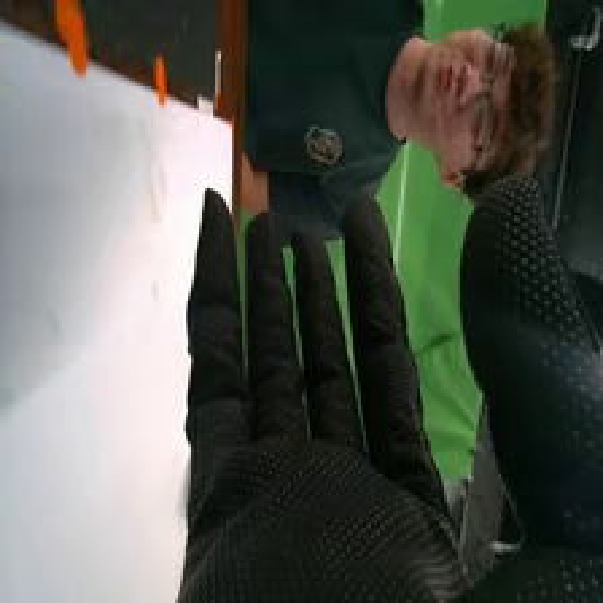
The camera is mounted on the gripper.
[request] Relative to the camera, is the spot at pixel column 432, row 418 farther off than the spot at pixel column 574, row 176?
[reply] No
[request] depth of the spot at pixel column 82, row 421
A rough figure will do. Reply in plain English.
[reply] The spot at pixel column 82, row 421 is at a depth of 167mm.
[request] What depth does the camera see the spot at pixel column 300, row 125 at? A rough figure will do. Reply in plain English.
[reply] Seen from the camera, the spot at pixel column 300, row 125 lies at a depth of 660mm.
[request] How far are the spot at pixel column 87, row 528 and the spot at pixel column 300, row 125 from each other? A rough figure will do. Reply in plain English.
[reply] In the real scene, the spot at pixel column 87, row 528 and the spot at pixel column 300, row 125 are separated by 575mm, point to point.
